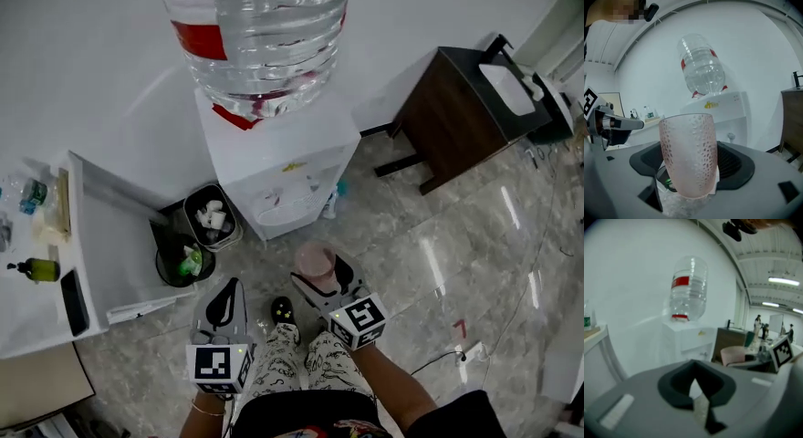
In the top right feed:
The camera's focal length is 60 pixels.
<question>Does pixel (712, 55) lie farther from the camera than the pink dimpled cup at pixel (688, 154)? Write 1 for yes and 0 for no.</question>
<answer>1</answer>
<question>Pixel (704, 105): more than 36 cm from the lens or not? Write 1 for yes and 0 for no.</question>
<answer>0</answer>
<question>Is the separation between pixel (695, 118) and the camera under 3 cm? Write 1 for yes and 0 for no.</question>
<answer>0</answer>
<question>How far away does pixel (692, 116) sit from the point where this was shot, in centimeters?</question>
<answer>It's roughly 6.3 cm from the lens.</answer>
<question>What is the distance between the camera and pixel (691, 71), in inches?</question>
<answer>Looks like 11.8 in.</answer>
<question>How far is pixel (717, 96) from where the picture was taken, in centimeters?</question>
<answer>The camera is 23.3 cm from pixel (717, 96).</answer>
